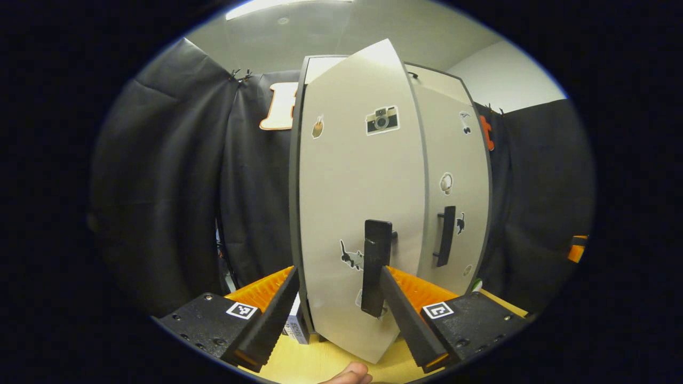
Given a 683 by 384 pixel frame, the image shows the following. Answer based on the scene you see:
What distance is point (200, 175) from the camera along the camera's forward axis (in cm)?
47.5

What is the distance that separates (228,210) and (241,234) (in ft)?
0.44

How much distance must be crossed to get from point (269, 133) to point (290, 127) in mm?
101

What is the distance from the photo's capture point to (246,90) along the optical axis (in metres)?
0.63

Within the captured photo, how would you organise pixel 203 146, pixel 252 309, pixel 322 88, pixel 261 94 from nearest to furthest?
pixel 252 309, pixel 322 88, pixel 203 146, pixel 261 94

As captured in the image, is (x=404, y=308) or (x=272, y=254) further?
(x=272, y=254)

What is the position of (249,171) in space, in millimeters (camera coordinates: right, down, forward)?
(-393, -116, 661)

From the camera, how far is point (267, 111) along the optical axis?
64.1 cm

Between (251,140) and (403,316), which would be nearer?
(403,316)

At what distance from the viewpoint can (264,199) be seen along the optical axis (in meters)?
0.68

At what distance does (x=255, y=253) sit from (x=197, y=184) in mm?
436

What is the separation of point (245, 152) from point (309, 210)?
0.56 meters

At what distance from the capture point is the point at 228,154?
617 millimetres

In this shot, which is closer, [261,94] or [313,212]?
[313,212]

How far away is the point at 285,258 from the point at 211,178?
51.5cm

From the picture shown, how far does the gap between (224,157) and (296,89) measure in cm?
48.4

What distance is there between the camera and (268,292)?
0.297ft

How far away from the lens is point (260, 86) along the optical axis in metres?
0.63

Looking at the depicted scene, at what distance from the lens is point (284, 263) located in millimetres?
709

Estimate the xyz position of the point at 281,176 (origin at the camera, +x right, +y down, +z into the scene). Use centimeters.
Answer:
(-24.7, -8.6, 68.0)

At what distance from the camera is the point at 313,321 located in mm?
346

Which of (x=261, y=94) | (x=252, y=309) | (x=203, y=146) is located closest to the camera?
(x=252, y=309)

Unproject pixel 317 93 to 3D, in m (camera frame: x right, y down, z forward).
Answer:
(-0.048, -0.244, 0.298)
